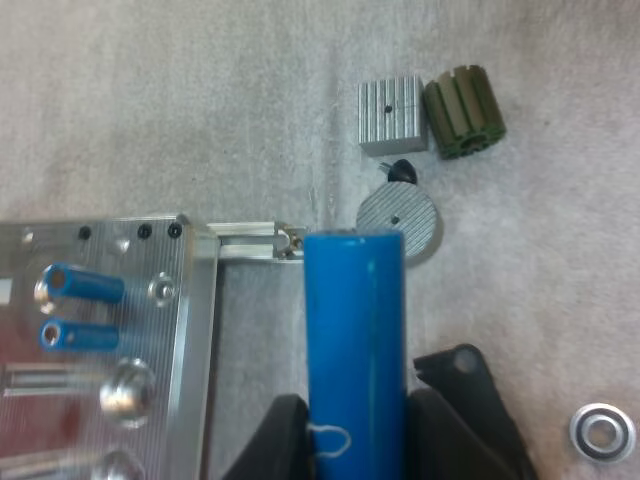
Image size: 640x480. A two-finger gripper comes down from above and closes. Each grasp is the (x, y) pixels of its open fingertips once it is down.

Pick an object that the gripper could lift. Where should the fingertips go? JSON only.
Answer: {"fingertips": [[80, 359], [99, 312]]}

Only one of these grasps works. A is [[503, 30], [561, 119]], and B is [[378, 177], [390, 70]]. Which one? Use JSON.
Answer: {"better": "B", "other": "misses"}

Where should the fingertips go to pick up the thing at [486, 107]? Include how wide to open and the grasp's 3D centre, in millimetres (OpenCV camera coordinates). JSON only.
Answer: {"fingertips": [[432, 176], [434, 70]], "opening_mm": 69, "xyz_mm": [63, -81, 384]}

